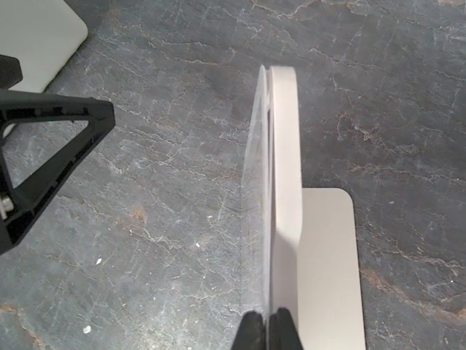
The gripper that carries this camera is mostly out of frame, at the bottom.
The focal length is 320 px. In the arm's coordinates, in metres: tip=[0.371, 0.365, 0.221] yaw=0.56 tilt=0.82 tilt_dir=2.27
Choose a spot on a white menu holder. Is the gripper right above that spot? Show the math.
White menu holder: at (294, 240)
Where the gripper would land: (301, 297)
Gap right in the picture ≈ 0.010 m (as if seen from straight overhead; perspective puts the point's pixel left of the landing spot)
Gap up in the picture ≈ 0.025 m
Picture right, in the arm's axes = (cos(yaw), sin(yaw)) = (cos(0.56), sin(0.56)) = (0.847, 0.531)
Picture up, in the arm's axes = (-sin(yaw), cos(yaw)) = (-0.531, 0.847)
Move = gap right × picture right + gap up × picture up = 0.010 × (0.847, 0.531) + 0.025 × (-0.531, 0.847) = (-0.005, 0.026) m
Target = tip + move = (0.371, 0.365) + (-0.005, 0.026) = (0.366, 0.391) m
Distance to move = √((-0.005)² + 0.026²) = 0.026 m
Lined up (within 0.02 m)? 0.026 ≥ 0.02, so no
